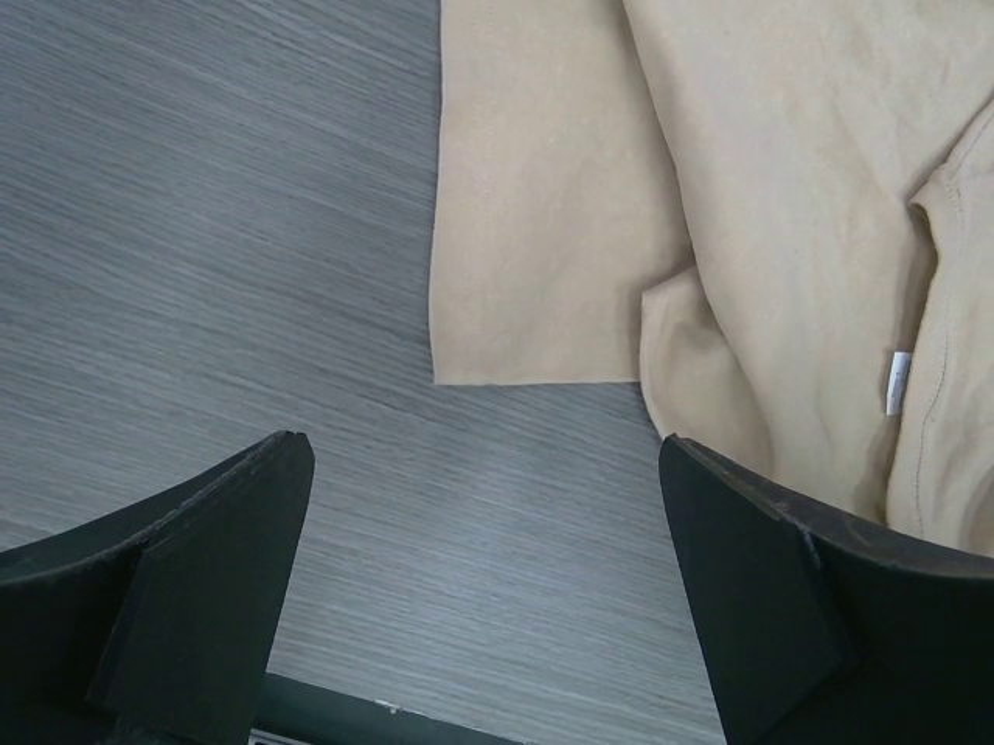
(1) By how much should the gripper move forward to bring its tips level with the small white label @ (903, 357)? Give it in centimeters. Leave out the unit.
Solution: 10.7
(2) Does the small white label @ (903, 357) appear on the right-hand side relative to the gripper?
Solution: Yes.
